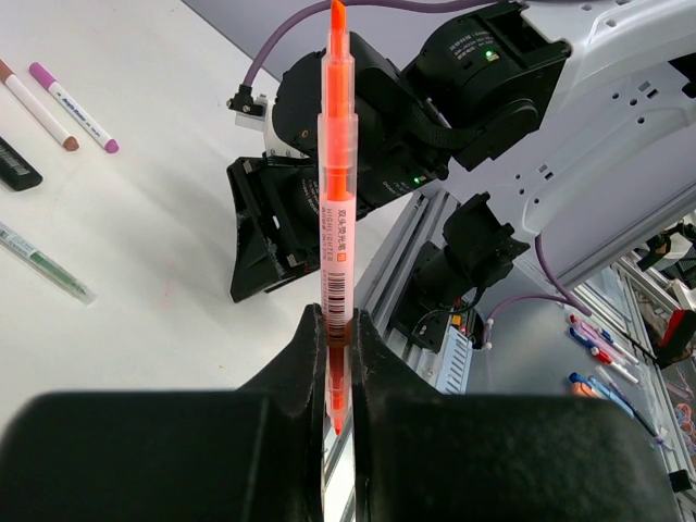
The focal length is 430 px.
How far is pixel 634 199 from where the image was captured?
70.9cm

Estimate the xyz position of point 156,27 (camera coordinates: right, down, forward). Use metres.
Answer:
(-0.280, -0.344, 0.607)

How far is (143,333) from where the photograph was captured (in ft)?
1.064

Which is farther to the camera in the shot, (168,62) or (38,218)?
(168,62)

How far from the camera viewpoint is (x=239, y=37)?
0.796 metres

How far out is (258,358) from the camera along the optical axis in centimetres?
36.8

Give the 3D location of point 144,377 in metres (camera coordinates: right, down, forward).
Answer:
(-0.149, 0.081, 0.304)

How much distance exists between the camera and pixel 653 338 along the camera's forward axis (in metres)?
0.961

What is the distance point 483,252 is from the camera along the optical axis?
1.522ft

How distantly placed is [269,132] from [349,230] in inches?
9.30

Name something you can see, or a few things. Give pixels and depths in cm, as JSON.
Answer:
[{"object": "orange-red pen", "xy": [337, 174], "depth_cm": 10.8}]

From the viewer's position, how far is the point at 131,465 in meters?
0.031

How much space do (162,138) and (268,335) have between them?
0.258 metres

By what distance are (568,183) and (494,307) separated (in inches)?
10.64

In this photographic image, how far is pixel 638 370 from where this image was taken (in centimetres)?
78.9

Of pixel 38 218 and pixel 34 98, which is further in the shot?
pixel 34 98

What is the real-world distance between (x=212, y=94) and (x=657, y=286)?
4.056ft

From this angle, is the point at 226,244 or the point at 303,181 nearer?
the point at 303,181
